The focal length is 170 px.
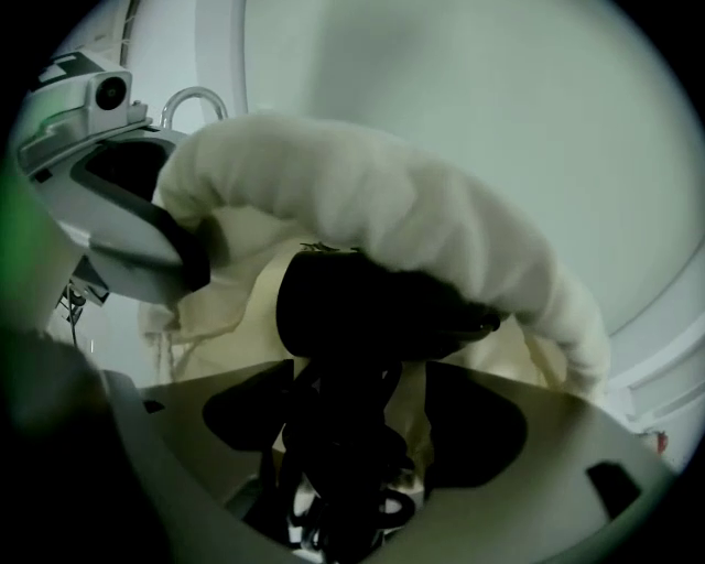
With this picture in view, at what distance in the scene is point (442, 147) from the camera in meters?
0.27

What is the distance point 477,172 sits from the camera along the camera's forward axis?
26.5cm

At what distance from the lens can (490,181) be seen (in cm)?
26.0
